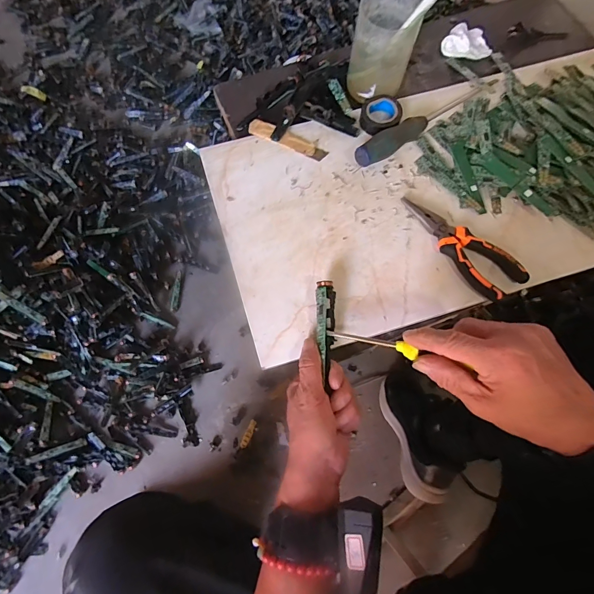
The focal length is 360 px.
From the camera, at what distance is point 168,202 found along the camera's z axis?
0.89 meters

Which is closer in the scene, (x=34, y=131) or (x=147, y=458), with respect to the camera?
(x=147, y=458)

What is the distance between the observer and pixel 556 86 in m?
0.49

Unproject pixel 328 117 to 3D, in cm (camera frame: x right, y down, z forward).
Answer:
(4.0, -23.1, 46.8)

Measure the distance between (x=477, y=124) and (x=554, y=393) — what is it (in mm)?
350

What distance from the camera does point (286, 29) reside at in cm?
104.0

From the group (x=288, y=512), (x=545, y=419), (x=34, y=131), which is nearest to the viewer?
(x=545, y=419)

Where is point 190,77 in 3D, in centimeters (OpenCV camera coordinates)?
(-29.7, -61.1, 99.3)

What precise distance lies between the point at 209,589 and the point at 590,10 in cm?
139.7

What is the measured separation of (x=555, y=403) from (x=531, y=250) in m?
0.23

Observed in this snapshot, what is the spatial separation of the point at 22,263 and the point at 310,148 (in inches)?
24.33

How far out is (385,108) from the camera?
47.8 cm

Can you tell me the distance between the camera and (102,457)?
2.324 ft

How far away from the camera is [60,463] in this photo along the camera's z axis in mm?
682

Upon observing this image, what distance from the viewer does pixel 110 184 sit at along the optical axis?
0.90m

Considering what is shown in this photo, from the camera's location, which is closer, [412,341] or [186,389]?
[412,341]

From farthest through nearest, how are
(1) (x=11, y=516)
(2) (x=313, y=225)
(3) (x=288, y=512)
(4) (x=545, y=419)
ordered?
(1) (x=11, y=516) → (2) (x=313, y=225) → (3) (x=288, y=512) → (4) (x=545, y=419)

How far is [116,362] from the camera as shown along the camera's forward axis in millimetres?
758

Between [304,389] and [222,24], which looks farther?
[222,24]

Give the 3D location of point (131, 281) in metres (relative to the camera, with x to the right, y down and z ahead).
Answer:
(-0.373, -0.035, 0.792)

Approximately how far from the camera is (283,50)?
3.292 ft

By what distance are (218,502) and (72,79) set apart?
115.3 cm

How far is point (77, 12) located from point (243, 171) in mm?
1115
